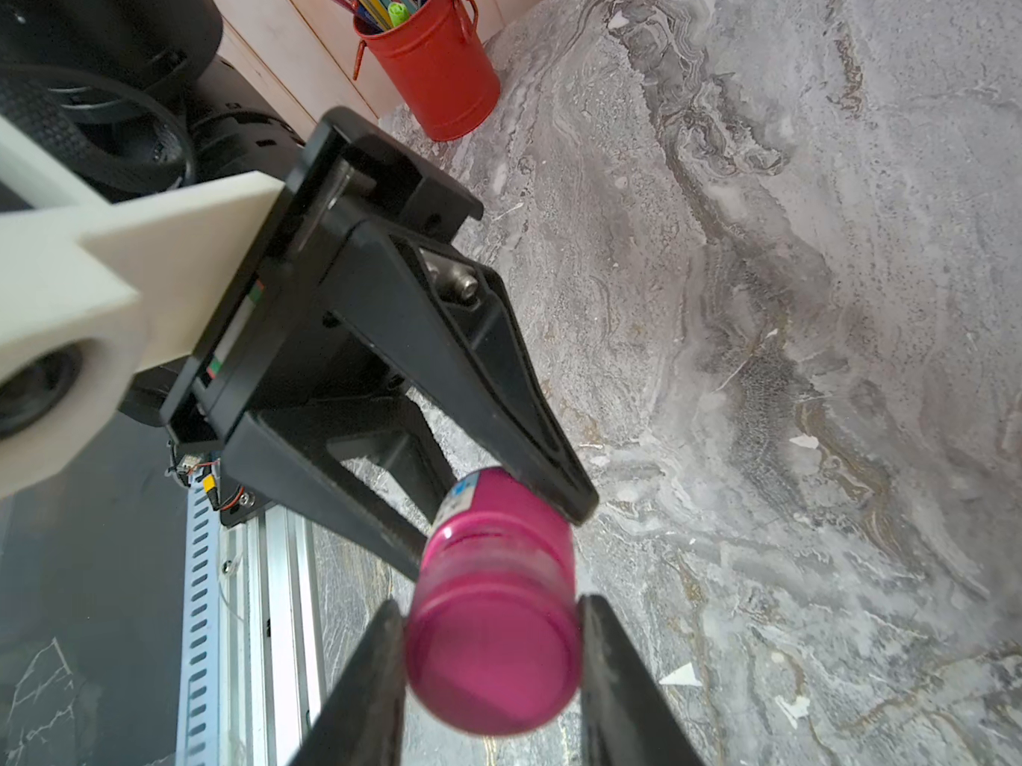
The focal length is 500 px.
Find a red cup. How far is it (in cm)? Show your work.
Location: (433, 60)
Edge pixels: (395, 85), (480, 41)
Span in the image = √((480 − 395)² + (85 − 41)²) = 96 px
Physical span ≈ 8.6 cm
Distance = focal length × physical span / span in the image = 500 × 8.6 / 96 = 44.8 cm
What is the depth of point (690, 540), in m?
0.28
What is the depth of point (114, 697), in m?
0.41
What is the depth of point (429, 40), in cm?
42.7
